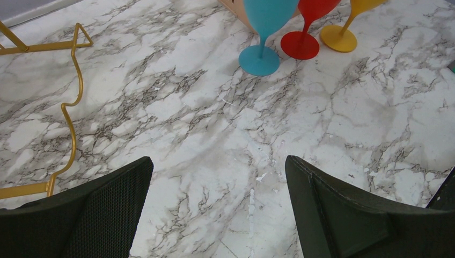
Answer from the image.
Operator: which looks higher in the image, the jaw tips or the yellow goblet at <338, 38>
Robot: the yellow goblet at <338, 38>
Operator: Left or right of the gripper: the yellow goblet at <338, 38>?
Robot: right
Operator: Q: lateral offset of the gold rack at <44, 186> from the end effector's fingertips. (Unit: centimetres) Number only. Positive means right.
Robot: -20.3
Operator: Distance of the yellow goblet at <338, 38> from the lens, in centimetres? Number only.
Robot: 45.5
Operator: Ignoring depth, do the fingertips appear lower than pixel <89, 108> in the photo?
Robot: yes
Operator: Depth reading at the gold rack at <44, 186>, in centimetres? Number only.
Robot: 26.2
